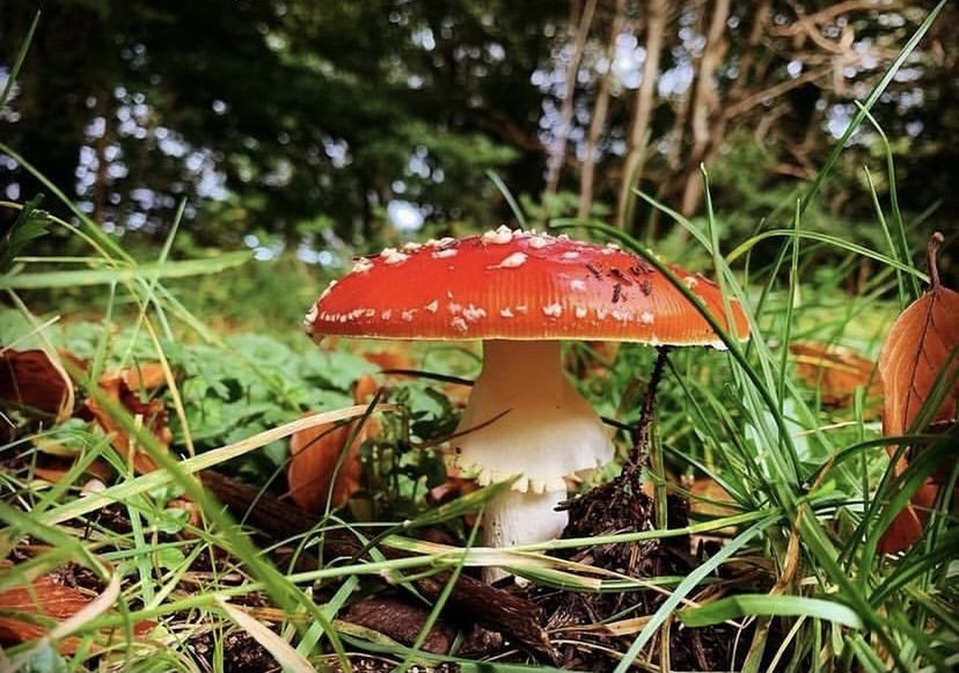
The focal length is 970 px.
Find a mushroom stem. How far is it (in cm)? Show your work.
Pixel: (528, 439)
Endpoints: (500, 576), (528, 342)
Apparent size = √((528 - 500)² + (576 - 342)²) = 236 px
Physical size ≈ 7.4 cm
Distance from the camera = focal length · physical size / apparent size = 970 · 7.4 / 236 = 30.4 cm
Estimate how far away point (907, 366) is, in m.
0.244
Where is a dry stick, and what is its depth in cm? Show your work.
Pixel: (343, 543)
Endpoints: (200, 477), (555, 655)
Apparent size = √((555 - 200)² + (655 - 477)²) = 397 px
Physical size ≈ 10.8 cm
Distance from the camera = focal length · physical size / apparent size = 970 · 10.8 / 397 = 26.4 cm
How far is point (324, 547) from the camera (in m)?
0.294
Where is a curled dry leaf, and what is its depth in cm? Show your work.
Pixel: (327, 455)
Endpoints: (301, 509), (374, 379)
Apparent size = √((374 - 301)² + (509 - 379)²) = 149 px
Physical size ≈ 5.2 cm
Distance from the camera = focal length · physical size / apparent size = 970 · 5.2 / 149 = 33.9 cm
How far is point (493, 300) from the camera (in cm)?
25.2
